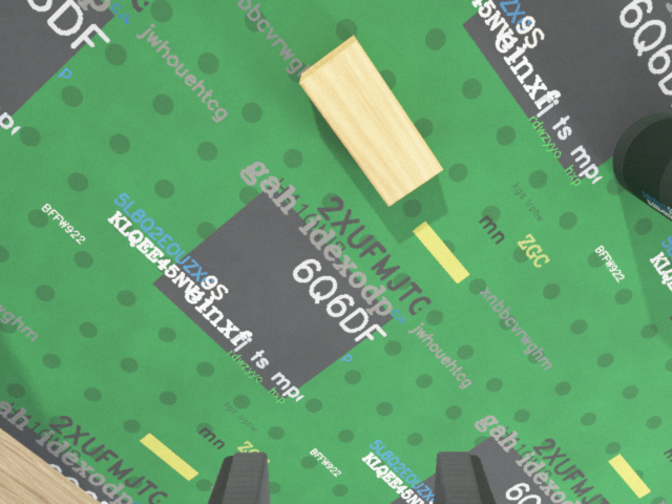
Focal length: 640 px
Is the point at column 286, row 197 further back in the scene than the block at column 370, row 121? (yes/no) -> yes
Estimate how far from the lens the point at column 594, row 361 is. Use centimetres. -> 45.3 centimetres.
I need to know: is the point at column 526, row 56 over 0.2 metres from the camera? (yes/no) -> yes
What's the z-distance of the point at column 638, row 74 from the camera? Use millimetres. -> It's roughly 375 millimetres from the lens.
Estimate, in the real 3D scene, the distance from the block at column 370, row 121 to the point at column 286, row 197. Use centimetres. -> roughly 8.5 centimetres
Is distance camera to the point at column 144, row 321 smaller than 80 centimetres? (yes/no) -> yes
